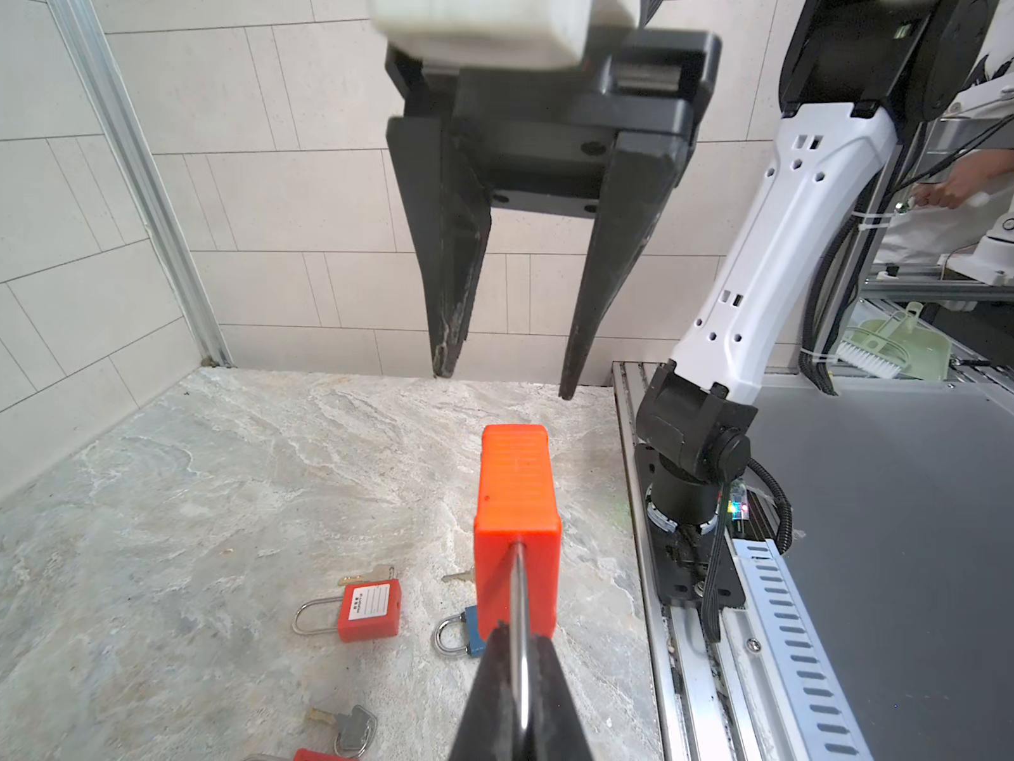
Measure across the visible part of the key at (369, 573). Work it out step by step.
Physical span ≈ 5.1 cm
Edge pixels: (340, 578), (395, 570)
Span in pixels = √((395 - 340)² + (578 - 570)²) = 56 px
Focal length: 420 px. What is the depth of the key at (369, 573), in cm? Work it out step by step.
Distance from the camera = focal length · physical span / span in pixels = 420 · 5.1 / 56 = 38.2 cm
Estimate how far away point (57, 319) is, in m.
0.567
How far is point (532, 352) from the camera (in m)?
0.731
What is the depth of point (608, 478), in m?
0.499
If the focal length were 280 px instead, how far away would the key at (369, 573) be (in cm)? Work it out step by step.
Distance from the camera = focal length · physical span / span in pixels = 280 · 5.1 / 56 = 25.5 cm
